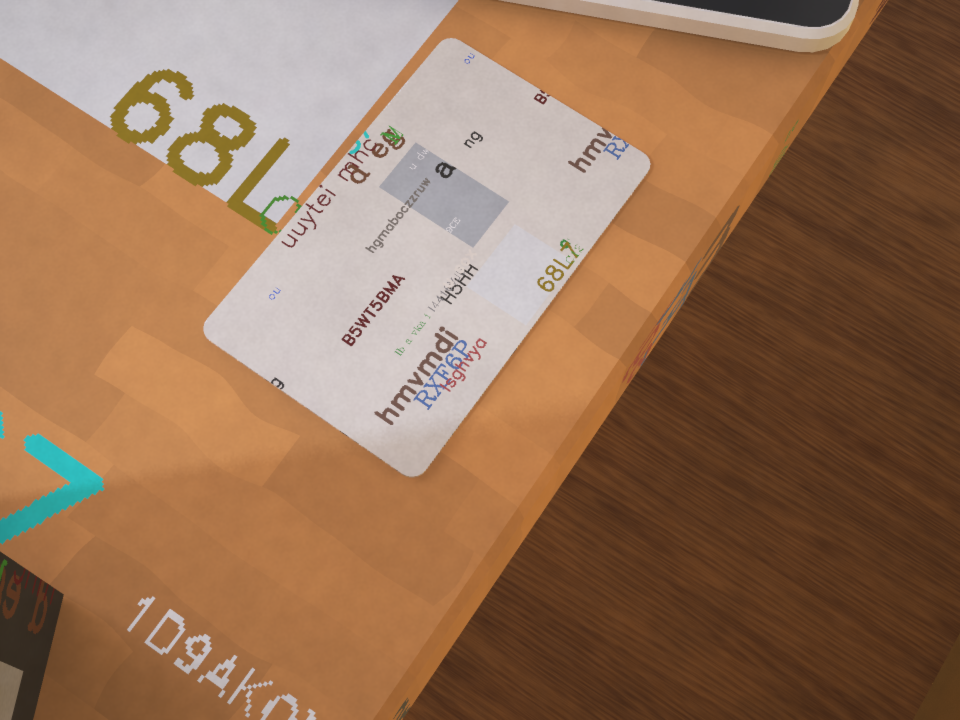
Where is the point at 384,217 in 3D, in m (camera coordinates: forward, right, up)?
(0.276, -0.020, 0.029)

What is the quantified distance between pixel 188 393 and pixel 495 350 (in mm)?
61

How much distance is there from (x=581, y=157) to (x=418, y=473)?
0.08 metres

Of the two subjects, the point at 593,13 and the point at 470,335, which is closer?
the point at 470,335

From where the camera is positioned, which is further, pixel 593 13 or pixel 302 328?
pixel 593 13

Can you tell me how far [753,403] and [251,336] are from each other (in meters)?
0.76

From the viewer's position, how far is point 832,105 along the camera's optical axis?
3.534 feet

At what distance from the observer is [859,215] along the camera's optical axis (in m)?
1.04

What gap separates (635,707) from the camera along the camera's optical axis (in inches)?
35.81

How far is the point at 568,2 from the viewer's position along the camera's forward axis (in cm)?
29.1

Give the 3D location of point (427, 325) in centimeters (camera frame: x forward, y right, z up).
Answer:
(26.8, -1.1, 0.7)

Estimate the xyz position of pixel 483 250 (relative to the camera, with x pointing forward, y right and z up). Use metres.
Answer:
(0.274, 0.001, 0.022)

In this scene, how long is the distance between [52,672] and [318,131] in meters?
0.12

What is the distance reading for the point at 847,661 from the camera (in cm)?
92.3

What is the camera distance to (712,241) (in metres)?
0.28

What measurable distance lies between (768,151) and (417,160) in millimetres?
75

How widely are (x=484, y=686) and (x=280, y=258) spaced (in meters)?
0.69

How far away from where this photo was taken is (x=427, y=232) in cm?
27.5

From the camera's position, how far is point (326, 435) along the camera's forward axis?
0.26 metres

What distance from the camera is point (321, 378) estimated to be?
0.866 feet
